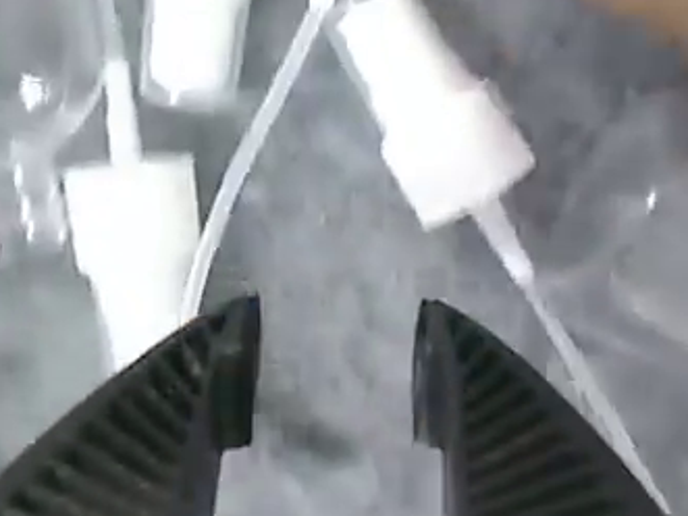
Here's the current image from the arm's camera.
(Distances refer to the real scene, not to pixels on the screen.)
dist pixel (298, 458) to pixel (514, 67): 90 millimeters
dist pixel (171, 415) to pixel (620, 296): 103 millimeters
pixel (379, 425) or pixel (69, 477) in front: pixel (69, 477)
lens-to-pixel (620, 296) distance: 181 millimeters
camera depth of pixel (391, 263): 187 millimeters
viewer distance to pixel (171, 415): 110 millimeters
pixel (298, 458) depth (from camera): 196 millimeters
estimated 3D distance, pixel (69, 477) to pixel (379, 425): 101 millimeters
